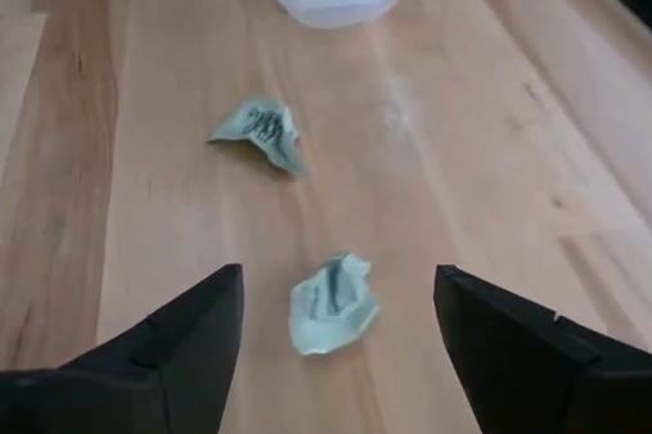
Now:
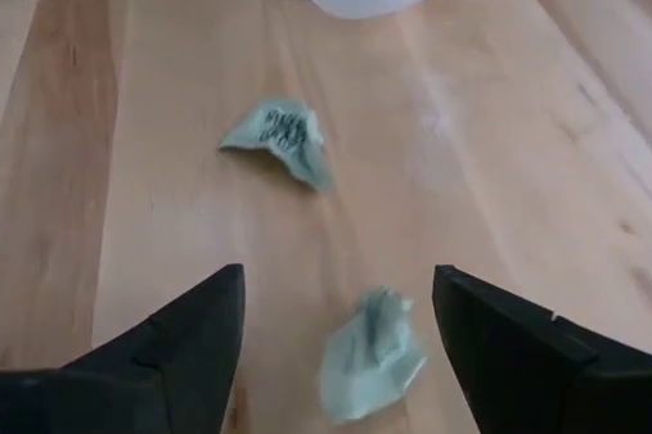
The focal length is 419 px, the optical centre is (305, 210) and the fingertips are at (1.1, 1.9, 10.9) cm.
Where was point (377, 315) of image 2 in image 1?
[337, 270]
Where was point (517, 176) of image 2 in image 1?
[468, 163]
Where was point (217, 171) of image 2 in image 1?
[207, 161]
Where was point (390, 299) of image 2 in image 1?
[350, 259]
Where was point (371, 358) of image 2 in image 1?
[333, 307]
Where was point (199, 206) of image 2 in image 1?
[192, 191]
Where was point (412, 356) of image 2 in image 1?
[367, 305]
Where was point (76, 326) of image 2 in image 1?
[87, 296]
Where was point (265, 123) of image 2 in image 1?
[247, 119]
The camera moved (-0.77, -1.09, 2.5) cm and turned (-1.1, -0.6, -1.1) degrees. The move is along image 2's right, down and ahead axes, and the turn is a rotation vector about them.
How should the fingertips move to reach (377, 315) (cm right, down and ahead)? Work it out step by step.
In image 1: (337, 270)
Lens distortion: small
With the camera's turn undone = (337, 270) rotated by (1.1, 0.6, 1.1) degrees = (340, 263)
Disparity in y = 263 − 315 = -52 px
Pixels from centre = 263 − 210 = 53 px
Depth = (focal length × move down − pixels from centre × move ahead) / disparity = (419 × (-1.09) − 53 × 2.5) / (-52) = (-456.71 − 132.5) / (-52) = -589.21 / (-52) = 11.3 cm
Right of the camera = (x − centre x) × depth / focal length = (377 − 305) × 11.3 / 419 = 1.9 cm
Down from the camera = (y − centre y) × depth / focal length = (315 − 210) × 11.3 / 419 = 2.8 cm
Offset = (right, down, depth) − fingertips = (1.9, 2.8, 11.3) − (1.1, 1.9, 10.9) = (0.8, 0.9, 0.4) cm
Between the fingers? maybe
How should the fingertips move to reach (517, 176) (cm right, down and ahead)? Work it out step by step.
In image 1: (468, 163)
Lens distortion: small
With the camera's turn undone = (468, 163) rotated by (1.1, 0.6, 1.1) degrees = (474, 158)
Disparity in x = 474 − 517 = -43 px
Pixels from centre = 474 − 305 = 169 px
Depth = (focal length × move right − pixels from centre × move ahead) / disparity = (419 × (-0.77) − 169 × 2.5) / (-43) = (-322.63 − 422.5) / (-43) = -745.13 / (-43) = 17.3 cm
Right of the camera = (x − centre x) × depth / focal length = (517 − 305) × 17.3 / 419 = 8.8 cm
Down from the camera = (y − centre y) × depth / focal length = (176 − 210) × 17.3 / 419 = -1.4 cm
Offset = (right, down, depth) − fingertips = (8.8, -1.4, 17.3) − (1.1, 1.9, 10.9) = (7.7, -3.3, 6.4) cm
Between the fingers? no
